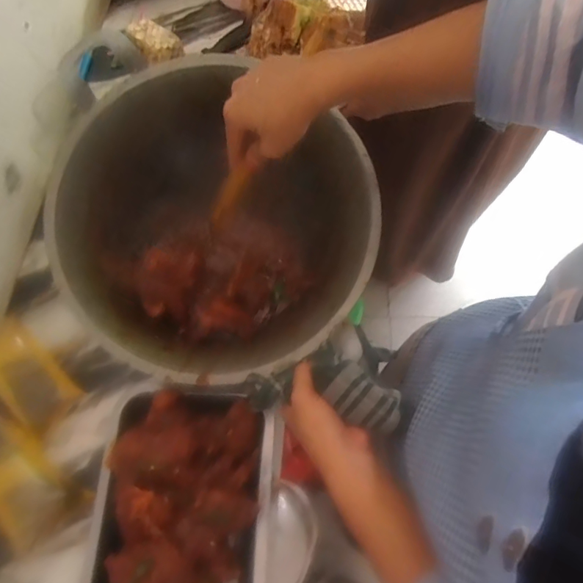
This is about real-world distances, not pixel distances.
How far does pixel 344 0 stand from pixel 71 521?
1.29 m

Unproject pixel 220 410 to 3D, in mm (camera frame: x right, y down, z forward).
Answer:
(-83, 140, 528)

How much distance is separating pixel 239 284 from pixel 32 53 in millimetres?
439

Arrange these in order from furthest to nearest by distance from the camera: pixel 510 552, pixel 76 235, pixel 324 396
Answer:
1. pixel 76 235
2. pixel 324 396
3. pixel 510 552

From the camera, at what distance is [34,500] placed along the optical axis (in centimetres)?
49.4

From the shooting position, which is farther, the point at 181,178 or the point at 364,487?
the point at 181,178

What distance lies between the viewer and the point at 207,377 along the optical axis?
489mm

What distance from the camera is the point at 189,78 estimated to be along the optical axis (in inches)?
20.47

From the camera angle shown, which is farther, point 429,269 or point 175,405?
point 429,269

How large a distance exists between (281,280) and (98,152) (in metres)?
0.26

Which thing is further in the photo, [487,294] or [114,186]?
[487,294]

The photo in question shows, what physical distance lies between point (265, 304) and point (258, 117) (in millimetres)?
238

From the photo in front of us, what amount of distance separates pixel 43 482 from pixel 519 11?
2.066 ft

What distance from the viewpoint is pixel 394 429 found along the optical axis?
409 mm

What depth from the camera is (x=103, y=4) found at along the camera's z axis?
0.76 m

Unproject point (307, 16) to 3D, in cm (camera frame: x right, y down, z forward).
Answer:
(2.1, -36.1, 59.1)

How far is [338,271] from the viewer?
0.53 m

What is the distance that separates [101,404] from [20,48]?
1.594 feet

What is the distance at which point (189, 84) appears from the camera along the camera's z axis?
52.3 centimetres

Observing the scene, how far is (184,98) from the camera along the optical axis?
1.742 feet

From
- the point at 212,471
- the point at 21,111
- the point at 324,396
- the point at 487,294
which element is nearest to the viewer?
the point at 324,396

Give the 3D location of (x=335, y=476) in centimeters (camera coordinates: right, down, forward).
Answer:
(3.8, 16.0, 38.8)

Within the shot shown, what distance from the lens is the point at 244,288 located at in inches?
21.25
